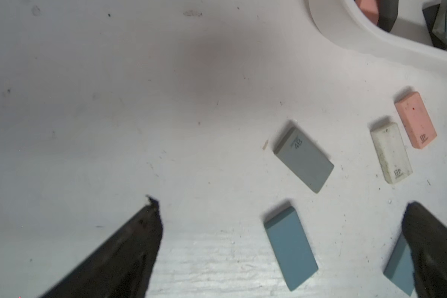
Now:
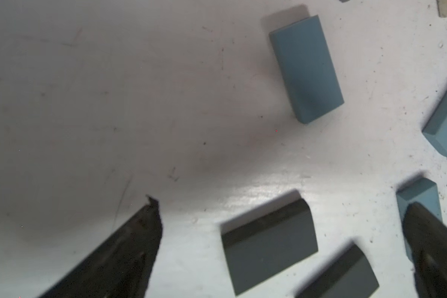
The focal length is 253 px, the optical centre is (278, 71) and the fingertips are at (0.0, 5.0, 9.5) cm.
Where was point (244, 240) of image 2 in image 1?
out of view
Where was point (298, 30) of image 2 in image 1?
[283, 224]
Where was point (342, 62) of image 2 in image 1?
[316, 232]
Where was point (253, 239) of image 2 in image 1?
out of view
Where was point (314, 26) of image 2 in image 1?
[293, 217]
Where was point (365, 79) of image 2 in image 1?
[334, 241]
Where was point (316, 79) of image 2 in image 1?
[297, 256]
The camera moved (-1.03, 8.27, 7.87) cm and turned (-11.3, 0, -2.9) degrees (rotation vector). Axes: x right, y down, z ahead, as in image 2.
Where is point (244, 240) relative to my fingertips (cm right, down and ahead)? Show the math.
Same point in image 1: out of view, so can't triangulate
Estimated depth ≈ 11.6 cm
Right of the camera ≈ -1.6 cm
Down from the camera ≈ 7.3 cm
Offset = (right, down, depth) − fingertips = (-1.6, 7.3, 11.6) − (0.0, 5.0, 9.5) = (-1.6, 2.3, 2.1) cm
Is that point where the fingertips would close? no
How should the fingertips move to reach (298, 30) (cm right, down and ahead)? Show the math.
Same point in image 1: (283, 224)
Lens distortion: small, but non-square pixels can throw off triangulation
Estimated depth ≈ 11.8 cm
Right of the camera = (x − centre x) × depth ÷ focal length = (298 − 278) × 11.8 ÷ 253 = 0.9 cm
Down from the camera = (y − centre y) × depth ÷ focal length = (30 − 71) × 11.8 ÷ 253 = -1.9 cm
Offset = (right, down, depth) − fingertips = (0.9, -1.9, 11.8) − (0.0, 5.0, 9.5) = (0.9, -6.9, 2.3) cm
Is that point where the fingertips would close? no
